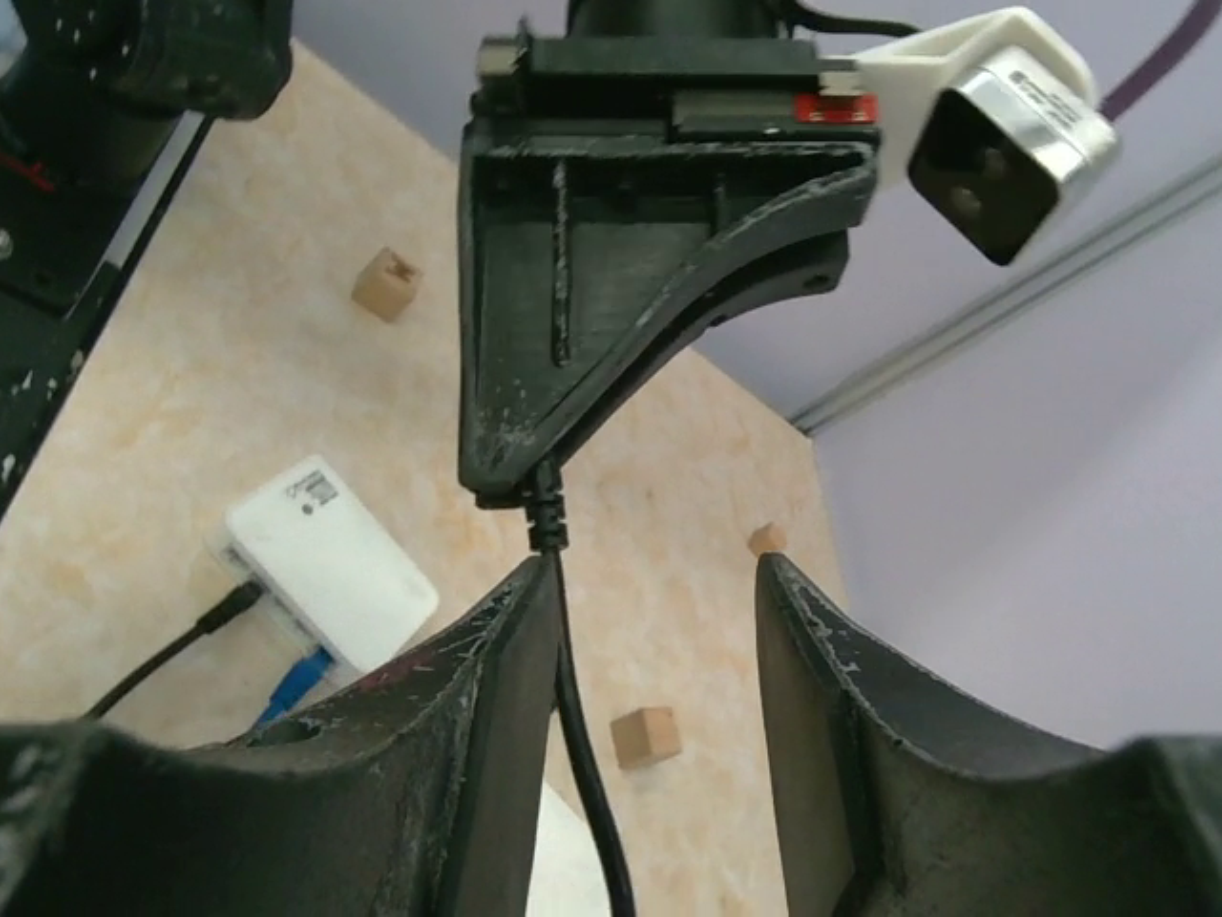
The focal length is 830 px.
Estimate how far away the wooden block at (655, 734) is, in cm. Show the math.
Physical span ≈ 4.0 cm
Edges: (616, 744), (677, 729)
Apparent span = sqrt((677 - 616)^2 + (744 - 729)^2) = 63 px
Depth = focal length * physical span / apparent span = 830 * 4.0 / 63 = 52.7 cm
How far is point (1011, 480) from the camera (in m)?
0.856
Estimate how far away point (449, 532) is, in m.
0.504
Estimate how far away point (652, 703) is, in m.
0.572
